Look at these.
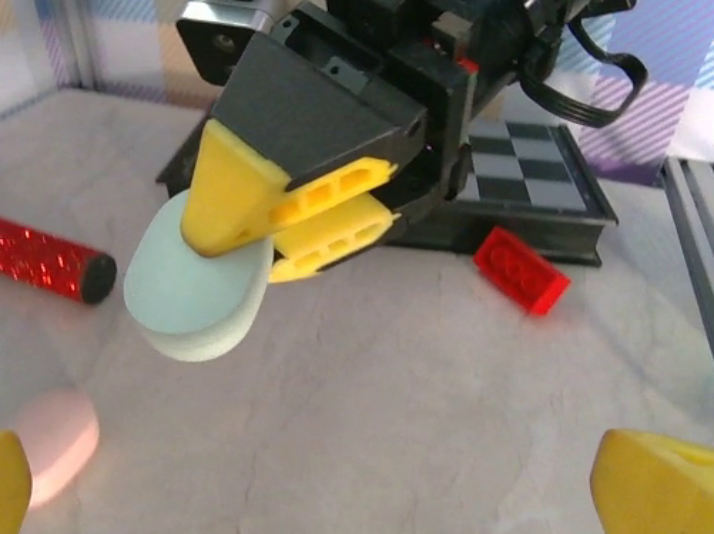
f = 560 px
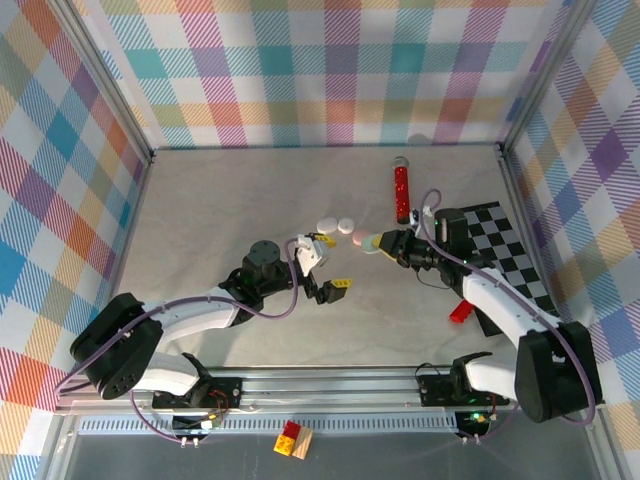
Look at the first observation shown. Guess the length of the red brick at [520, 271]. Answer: 0.069 m
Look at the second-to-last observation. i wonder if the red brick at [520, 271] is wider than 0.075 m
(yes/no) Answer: No
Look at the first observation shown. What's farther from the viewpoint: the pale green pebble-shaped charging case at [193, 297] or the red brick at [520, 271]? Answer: The red brick
